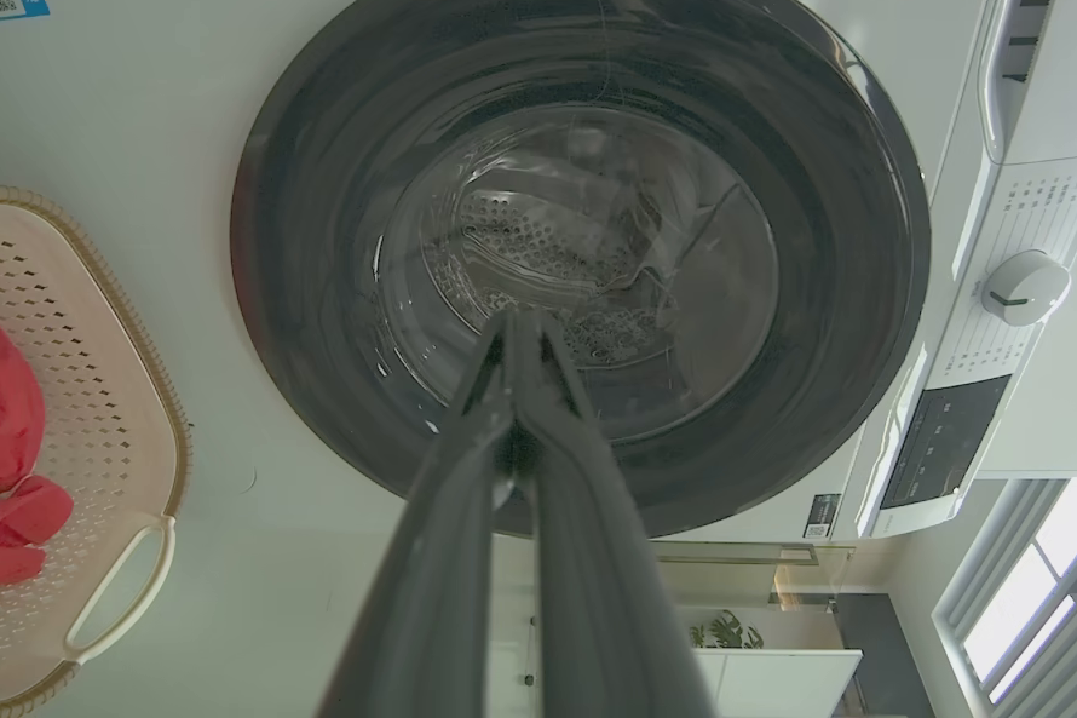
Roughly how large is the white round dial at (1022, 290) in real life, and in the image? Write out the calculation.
Real size ≈ 5.6 cm
Edges: (1001, 318), (1049, 256)
Size in pixels = √((1049 - 1001)² + (318 - 256)²) = 78 px
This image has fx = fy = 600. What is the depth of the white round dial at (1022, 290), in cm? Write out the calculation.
Depth = focal length · real size / size in pixels = 600 · 5.6 / 78 = 43.1 cm
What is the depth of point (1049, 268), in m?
0.43
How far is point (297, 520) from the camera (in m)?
0.60
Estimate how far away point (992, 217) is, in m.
0.42
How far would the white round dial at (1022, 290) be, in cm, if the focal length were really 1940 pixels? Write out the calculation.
Depth = focal length · real size / size in pixels = 1940 · 5.6 / 78 = 139.3 cm
